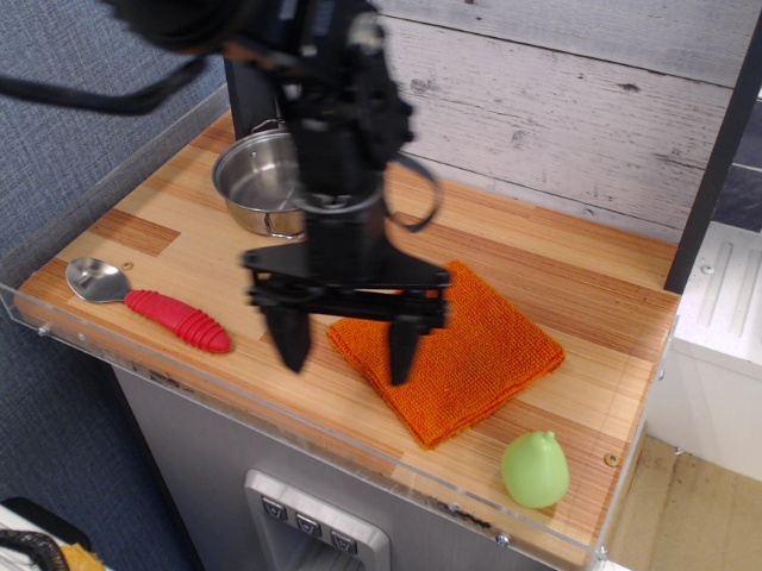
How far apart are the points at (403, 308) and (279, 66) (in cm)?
14.0
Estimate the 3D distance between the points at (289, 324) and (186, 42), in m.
0.186
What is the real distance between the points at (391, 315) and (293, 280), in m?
0.054
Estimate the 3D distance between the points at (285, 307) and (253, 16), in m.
0.168
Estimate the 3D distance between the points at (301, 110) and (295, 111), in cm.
0.2
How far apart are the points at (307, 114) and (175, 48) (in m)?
0.103
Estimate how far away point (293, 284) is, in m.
0.361
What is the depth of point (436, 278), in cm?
33.2
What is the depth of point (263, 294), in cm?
35.2
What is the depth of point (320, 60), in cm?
23.3
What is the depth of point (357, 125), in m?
0.286
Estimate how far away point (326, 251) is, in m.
0.325
